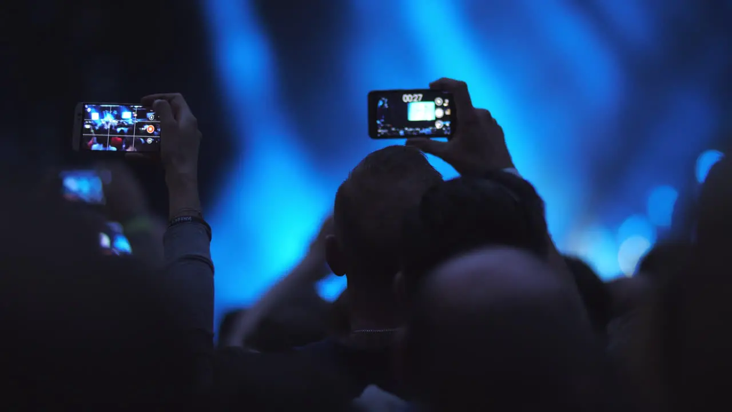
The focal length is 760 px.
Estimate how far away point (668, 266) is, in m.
0.63
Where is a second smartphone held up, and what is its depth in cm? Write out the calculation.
Position in the image: (115, 127)
Endpoints: (74, 125), (159, 130)
Size in pixels = √((159 - 74)² + (130 - 125)²) = 85 px
Actual size ≈ 15.2 cm
Distance = focal length × actual size / size in pixels = 760 × 15.2 / 85 = 135.9 cm
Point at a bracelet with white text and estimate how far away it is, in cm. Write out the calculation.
Position in the image: (191, 221)
Endpoints: (170, 219), (210, 226)
Size in pixels = √((210 - 170)² + (226 - 219)²) = 41 px
Actual size ≈ 5.8 cm
Distance = focal length × actual size / size in pixels = 760 × 5.8 / 41 = 107.5 cm
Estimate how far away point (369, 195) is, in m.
1.09
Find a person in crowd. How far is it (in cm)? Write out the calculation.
Position in the image: (373, 260)
Endpoints: (353, 396), (390, 146)
Size in pixels = √((390 - 353)² + (396 - 146)²) = 253 px
Actual size ≈ 35.8 cm
Distance = focal length × actual size / size in pixels = 760 × 35.8 / 253 = 107.5 cm
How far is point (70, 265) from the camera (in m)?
0.64
